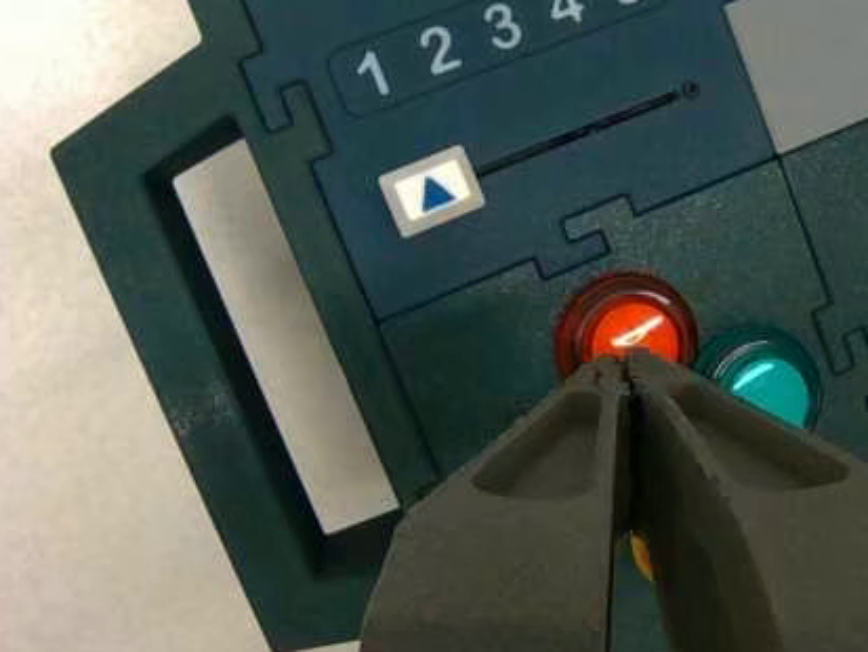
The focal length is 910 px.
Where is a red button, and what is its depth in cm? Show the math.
Pixel: (629, 316)
Edge pixels: (557, 328), (690, 314)
Span in the image = sqrt((690 - 557)^2 + (328 - 314)^2) = 134 px
Physical span: about 3.1 cm
Depth = focal length * physical span / span in the image = 910 * 3.1 / 134 = 21.1 cm
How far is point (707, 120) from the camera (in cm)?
21.2
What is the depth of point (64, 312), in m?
0.266
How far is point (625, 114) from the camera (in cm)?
20.7
